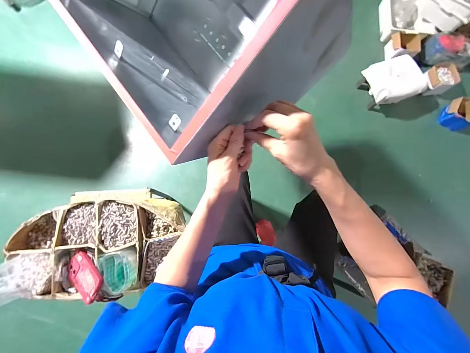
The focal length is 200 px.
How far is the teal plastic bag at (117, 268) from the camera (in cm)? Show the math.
Edge pixels: (117, 251), (117, 295)
Physical size parallel to the image plane ≈ 13.1 cm
Apparent size = 295 - 251 = 44 px
Distance = focal length * physical size / apparent size = 200 * 13.1 / 44 = 59.5 cm
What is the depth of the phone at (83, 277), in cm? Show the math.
Edge pixels: (71, 256), (97, 296)
Physical size parallel to the image plane ≈ 14.3 cm
Apparent size = sqrt((97 - 71)^2 + (296 - 256)^2) = 48 px
Distance = focal length * physical size / apparent size = 200 * 14.3 / 48 = 59.6 cm
